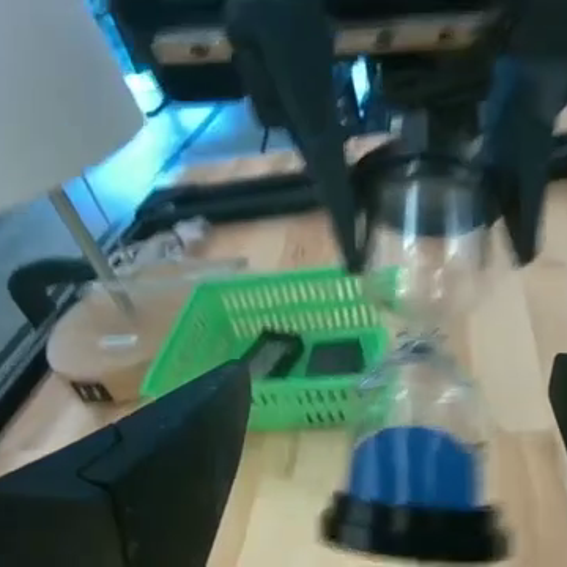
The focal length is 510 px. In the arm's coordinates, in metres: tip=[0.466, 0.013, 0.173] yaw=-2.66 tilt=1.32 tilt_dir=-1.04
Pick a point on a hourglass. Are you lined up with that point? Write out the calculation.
Hourglass: at (411, 512)
Where the gripper would land, going straight down: (417, 419)
Error right in the image ≈ -0.005 m
Error up in the image ≈ -0.018 m
Image right, in the arm's axes = (cos(yaw), sin(yaw)) = (cos(-2.66), sin(-2.66)) = (-0.886, -0.463)
Image up, in the arm's axes = (-sin(yaw), cos(yaw)) = (0.463, -0.886)
Move = error right × image right + error up × image up = -0.005 × (-0.886, -0.463) + (-0.018) × (0.463, -0.886) = (-0.004, 0.018) m
New position = tip + move = (0.466, 0.013) + (-0.004, 0.018) = (0.462, 0.031) m
Distance to move = √((-0.004)² + 0.018²) = 0.018 m
Lined up (within 0.02 m)? 0.018 < 0.02, so yes
